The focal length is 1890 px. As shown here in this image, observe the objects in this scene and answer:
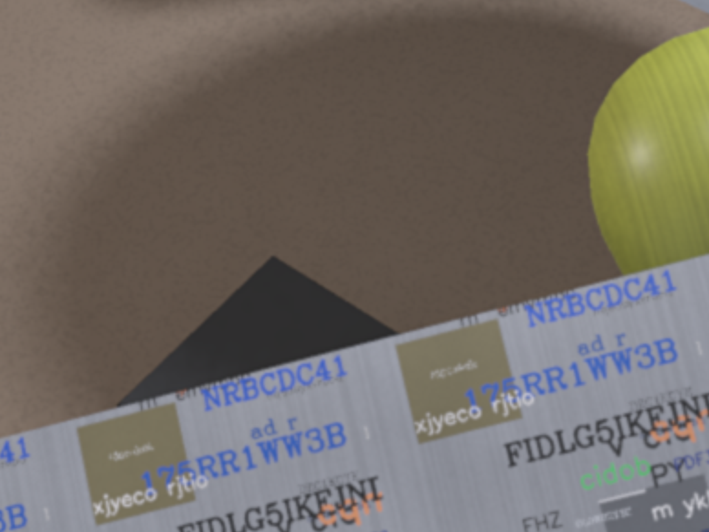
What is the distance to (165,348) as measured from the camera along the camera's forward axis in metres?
0.66

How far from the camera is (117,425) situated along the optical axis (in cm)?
42.2

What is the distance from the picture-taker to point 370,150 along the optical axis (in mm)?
709

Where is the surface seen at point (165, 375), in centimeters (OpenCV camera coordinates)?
(-6.1, 3.5, 60.8)

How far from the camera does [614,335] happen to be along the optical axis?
0.41m

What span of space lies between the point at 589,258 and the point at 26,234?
0.20 meters

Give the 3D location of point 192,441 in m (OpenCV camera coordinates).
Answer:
(-0.036, 0.039, 0.419)

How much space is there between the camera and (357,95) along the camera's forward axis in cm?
72.6

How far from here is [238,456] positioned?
416mm

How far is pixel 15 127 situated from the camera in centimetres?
72.5

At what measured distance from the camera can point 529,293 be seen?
0.66 metres
